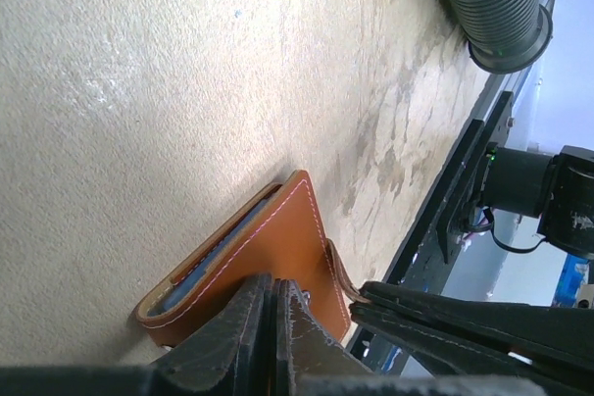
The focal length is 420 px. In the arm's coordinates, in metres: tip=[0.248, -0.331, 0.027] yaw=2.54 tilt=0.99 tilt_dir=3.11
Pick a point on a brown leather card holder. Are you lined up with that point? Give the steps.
Brown leather card holder: at (270, 241)
Spot straight below the gripper: (232, 268)
Gap right in the picture ≈ 0.005 m
Gap up in the picture ≈ 0.013 m
Picture right, in the arm's axes = (cos(yaw), sin(yaw)) = (cos(2.54), sin(2.54)) = (-0.824, 0.566)
Picture up, in the arm's axes = (-sin(yaw), cos(yaw)) = (-0.566, -0.824)
Move = gap right * picture right + gap up * picture up = 0.005 * (-0.824, 0.566) + 0.013 * (-0.566, -0.824) = (-0.011, -0.008) m
Target = tip + move = (0.248, -0.331) + (-0.011, -0.008) = (0.237, -0.339) m
Distance to move = sqrt((-0.011)^2 + (-0.008)^2) = 0.014 m
Lined up (within 0.02 m)? 0.014 < 0.02, so yes
